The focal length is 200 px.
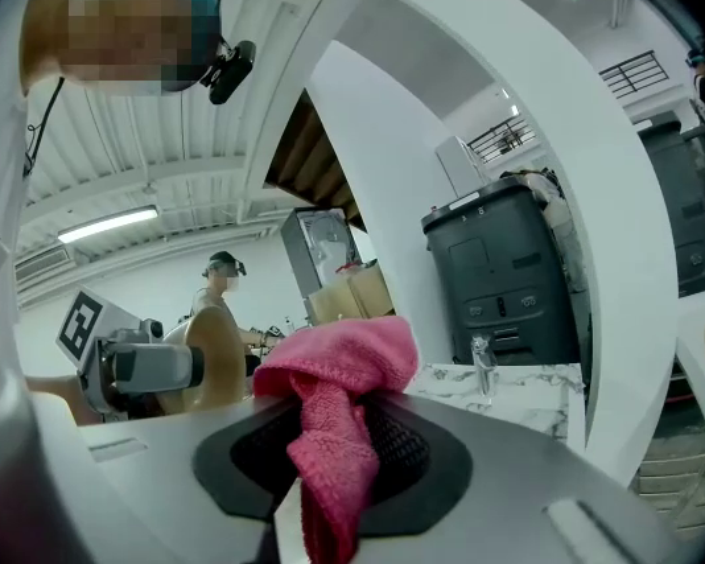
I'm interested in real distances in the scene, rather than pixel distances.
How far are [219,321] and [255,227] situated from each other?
11.222ft

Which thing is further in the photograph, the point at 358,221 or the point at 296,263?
the point at 358,221

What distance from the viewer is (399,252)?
1.082m

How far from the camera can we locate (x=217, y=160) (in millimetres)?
1695

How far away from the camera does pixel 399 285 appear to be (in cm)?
103.1

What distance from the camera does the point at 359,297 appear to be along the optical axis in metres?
1.019

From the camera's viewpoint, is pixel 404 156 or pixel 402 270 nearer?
pixel 402 270

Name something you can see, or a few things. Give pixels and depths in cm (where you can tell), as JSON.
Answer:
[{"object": "cloth", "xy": [332, 419], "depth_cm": 7.4}, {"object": "bowl", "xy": [219, 352]}]

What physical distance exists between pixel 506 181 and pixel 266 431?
38.02 inches

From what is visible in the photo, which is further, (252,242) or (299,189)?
(252,242)

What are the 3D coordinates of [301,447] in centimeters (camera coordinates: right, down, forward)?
(-2.0, 6.9, 6.6)

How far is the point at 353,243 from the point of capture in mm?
2068

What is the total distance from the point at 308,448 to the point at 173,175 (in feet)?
8.081

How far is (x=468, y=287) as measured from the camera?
2.773 feet

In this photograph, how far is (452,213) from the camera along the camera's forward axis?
793 millimetres

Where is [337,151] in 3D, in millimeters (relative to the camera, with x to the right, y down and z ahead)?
(-84, -810, 1120)

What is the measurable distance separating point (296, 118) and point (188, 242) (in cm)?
240.2

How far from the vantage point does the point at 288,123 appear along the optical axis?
1701 millimetres
